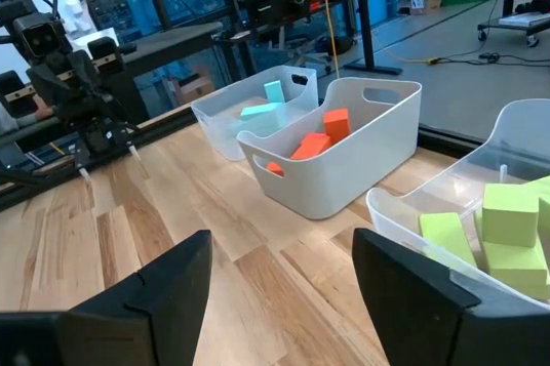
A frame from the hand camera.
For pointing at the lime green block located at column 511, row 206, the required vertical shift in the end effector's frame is down.
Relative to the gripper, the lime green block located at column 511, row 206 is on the right.
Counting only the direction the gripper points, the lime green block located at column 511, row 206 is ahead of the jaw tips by 10.3 cm.
